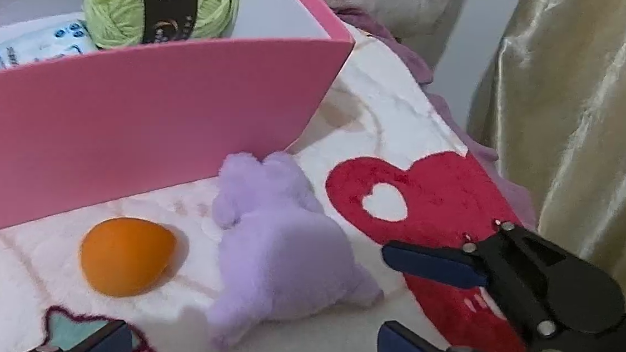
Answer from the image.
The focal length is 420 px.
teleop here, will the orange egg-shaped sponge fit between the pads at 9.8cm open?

Yes

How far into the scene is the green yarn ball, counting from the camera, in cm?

25.1cm

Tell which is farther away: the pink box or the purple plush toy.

The purple plush toy

